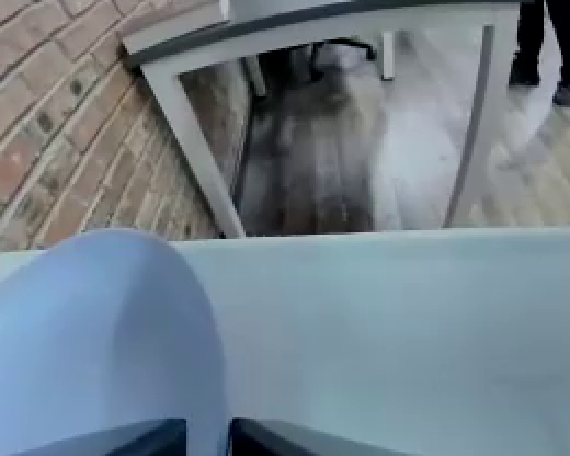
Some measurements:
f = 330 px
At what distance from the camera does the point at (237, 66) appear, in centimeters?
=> 182.1 cm
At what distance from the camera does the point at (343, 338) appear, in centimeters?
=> 18.9 cm
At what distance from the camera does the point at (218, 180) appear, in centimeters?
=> 104.6 cm
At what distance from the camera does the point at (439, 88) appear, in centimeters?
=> 187.5 cm
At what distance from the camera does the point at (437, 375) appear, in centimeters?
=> 16.8 cm
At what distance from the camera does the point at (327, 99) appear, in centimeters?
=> 199.0 cm
